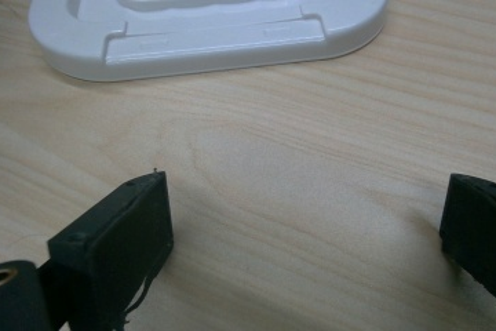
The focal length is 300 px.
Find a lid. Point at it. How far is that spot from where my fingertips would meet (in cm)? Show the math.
Where the fingertips would meet: at (301, 182), depth: about 11.2 cm
Lid: at (208, 33), depth: about 13.0 cm
Forward = object depth - fingertip depth = 13.0 - 11.2 = 1.8 cm
Right of the fingertips: about -3.9 cm
Down from the fingertips: about -6.4 cm
Straight-line distance = sqrt(forward^2 + right^2 + down^2) = sqrt(1.8^2 + (-3.9)^2 + (-6.4)^2) = 7.7 cm
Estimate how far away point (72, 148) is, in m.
0.115
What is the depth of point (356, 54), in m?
0.137
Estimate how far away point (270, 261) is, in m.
0.095
